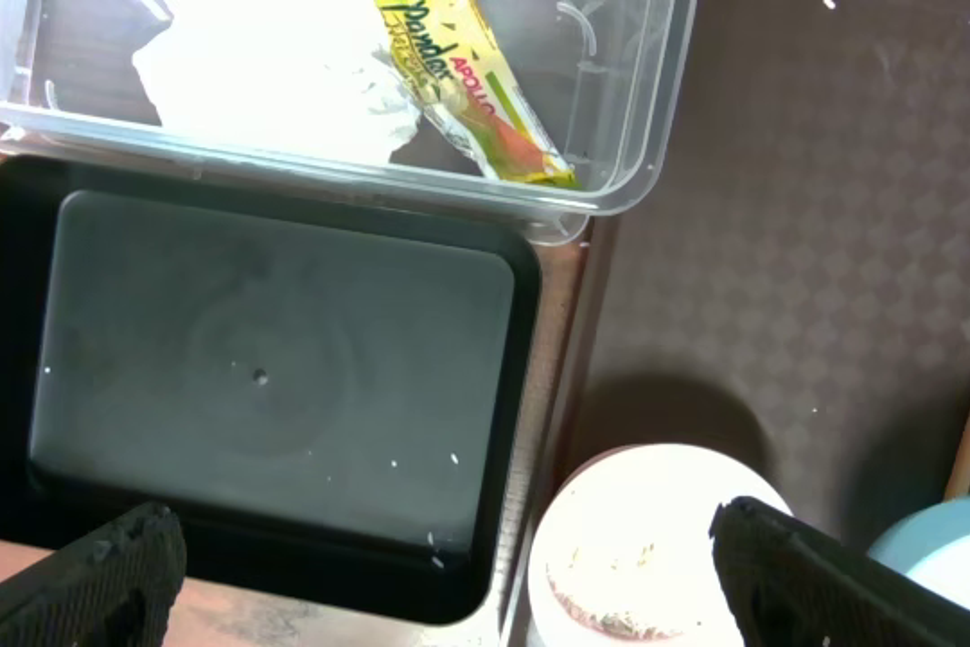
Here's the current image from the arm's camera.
With the snack wrapper as reference, answer right or left: where is the black tray at <245, 351> in the image?
Left
Answer down or up: on screen, which way is the snack wrapper from the black tray at <245, 351>?
Up
